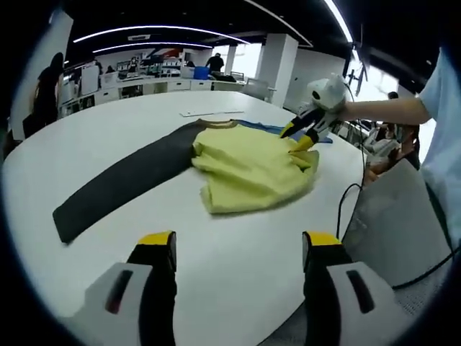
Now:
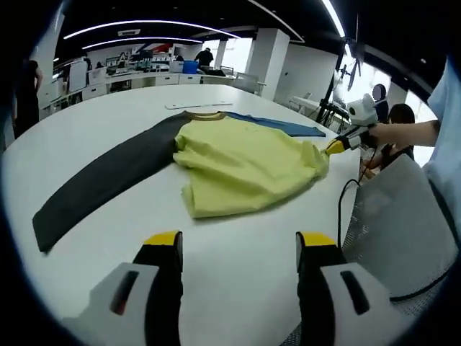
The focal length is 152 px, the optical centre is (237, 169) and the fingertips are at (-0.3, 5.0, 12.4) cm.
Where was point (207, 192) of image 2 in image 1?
[223, 192]
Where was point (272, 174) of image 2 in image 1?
[278, 177]
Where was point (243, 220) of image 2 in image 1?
[254, 216]
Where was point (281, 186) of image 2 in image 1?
[286, 188]
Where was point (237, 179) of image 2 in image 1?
[248, 182]
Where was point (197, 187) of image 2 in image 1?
[213, 187]
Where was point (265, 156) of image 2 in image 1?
[273, 161]
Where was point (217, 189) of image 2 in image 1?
[231, 189]
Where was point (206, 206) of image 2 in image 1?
[222, 203]
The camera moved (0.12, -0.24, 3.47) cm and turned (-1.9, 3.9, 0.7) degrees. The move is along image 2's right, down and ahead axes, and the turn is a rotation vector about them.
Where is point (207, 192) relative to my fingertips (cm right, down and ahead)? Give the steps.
In image 1: (223, 192)
Lens distortion: small
Without the rotation = (223, 192) rotated by (1.9, -3.9, -0.7) degrees = (213, 187)
Parallax in x = 213 - 207 = 6 px, too small to triangulate
Depth ≈ 19.4 cm
Right of the camera = (x - centre x) * depth / focal length = (207 - 237) * 19.4 / 152 = -3.8 cm
Down from the camera = (y - centre y) * depth / focal length = (192 - 169) * 19.4 / 152 = 2.9 cm
From the fingertips = (right, down, depth) - fingertips = (-3.8, 2.9, 19.4) - (-0.3, 5.0, 12.4) = (-3.5, -2.1, 7.0) cm
Between the fingers? no
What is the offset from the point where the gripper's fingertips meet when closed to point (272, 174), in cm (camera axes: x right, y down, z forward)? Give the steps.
In image 1: (278, 177)
Lens distortion: small
Without the rotation = (278, 177) rotated by (1.9, -3.9, -0.7) degrees = (267, 171)
Parallax in x = 267 - 272 = -5 px, too small to triangulate
Depth ≈ 24.4 cm
Right of the camera ≈ 5.8 cm
Down from the camera ≈ 0.7 cm
From the fingertips = (right, down, depth) - fingertips = (5.8, 0.7, 24.4) - (-0.3, 5.0, 12.4) = (6.1, -4.3, 12.0) cm
Between the fingers? no
